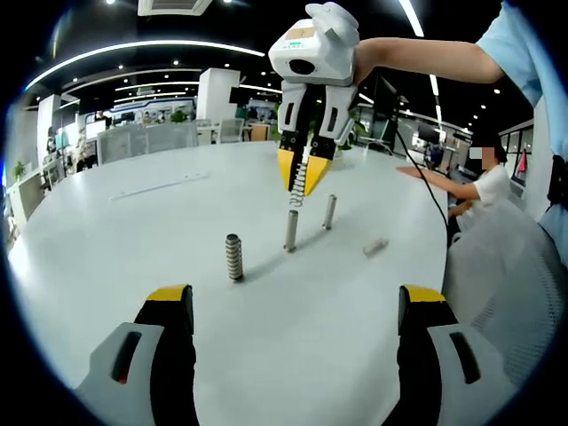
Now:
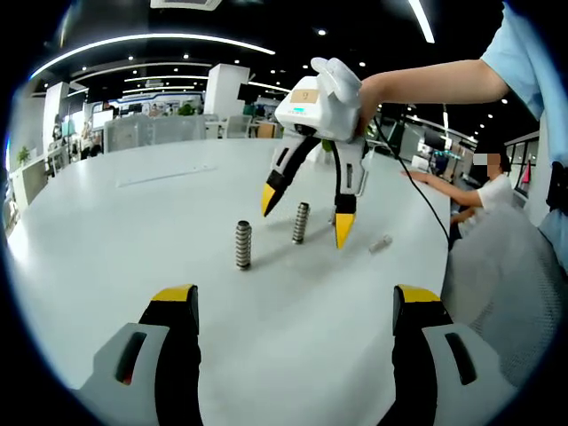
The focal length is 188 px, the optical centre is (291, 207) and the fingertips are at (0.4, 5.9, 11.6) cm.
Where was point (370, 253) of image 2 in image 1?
[366, 257]
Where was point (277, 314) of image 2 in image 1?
[272, 326]
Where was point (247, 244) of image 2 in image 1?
[238, 257]
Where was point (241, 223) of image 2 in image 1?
[230, 236]
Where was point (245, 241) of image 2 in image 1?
[235, 254]
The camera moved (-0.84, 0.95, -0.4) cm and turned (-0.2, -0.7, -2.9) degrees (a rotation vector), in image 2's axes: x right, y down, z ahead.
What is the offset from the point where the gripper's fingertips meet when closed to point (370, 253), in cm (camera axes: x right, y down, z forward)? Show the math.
Match in image 1: (366, 257)
Lens distortion: small
With the camera's turn undone = (366, 257) rotated by (0.2, 0.7, 2.9) degrees = (366, 260)
Shift in y = 260 - 253 = 7 px, too small to triangulate
Depth ≈ 25.1 cm
Right of the camera ≈ 11.5 cm
Down from the camera ≈ 6.7 cm
From the fingertips = (right, down, depth) - fingertips = (11.5, 6.7, 25.1) - (0.4, 5.9, 11.6) = (11.1, 0.8, 13.5) cm
Between the fingers? no
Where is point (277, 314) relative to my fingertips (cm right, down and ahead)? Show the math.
Match in image 1: (272, 326)
Lens distortion: too large to triangulate
Depth ≈ 14.9 cm
Right of the camera ≈ -1.3 cm
Down from the camera ≈ 9.7 cm
From the fingertips = (right, down, depth) - fingertips = (-1.3, 9.7, 14.9) - (0.4, 5.9, 11.6) = (-1.7, 3.8, 3.3) cm
Between the fingers? no
